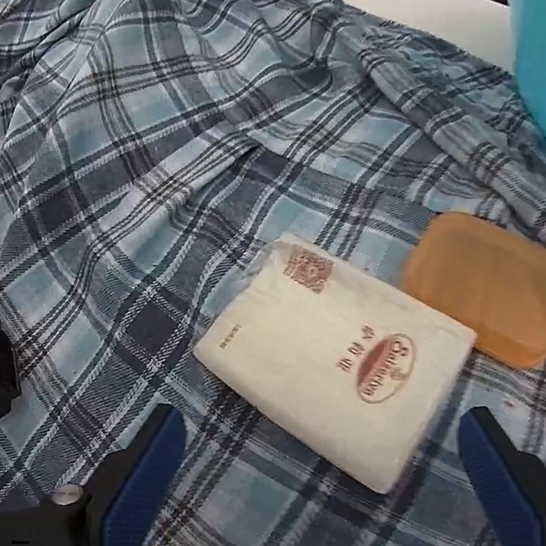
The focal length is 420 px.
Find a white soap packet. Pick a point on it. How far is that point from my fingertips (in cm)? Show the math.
Where the fingertips would meet: pixel (321, 414), depth ≈ 12.9 cm
White soap packet: pixel (329, 351), depth ≈ 12.6 cm
Ahead = object depth - fingertip depth = 12.6 - 12.9 = -0.3 cm
Right of the fingertips ≈ 0.2 cm
Down from the fingertips ≈ -2.1 cm
Straight-line distance = √(ahead² + right² + down²) = √((-0.3)² + 0.2² + (-2.1)²) = 2.1 cm
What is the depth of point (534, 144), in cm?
17.3
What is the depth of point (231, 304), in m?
0.138
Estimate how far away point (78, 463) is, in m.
0.133
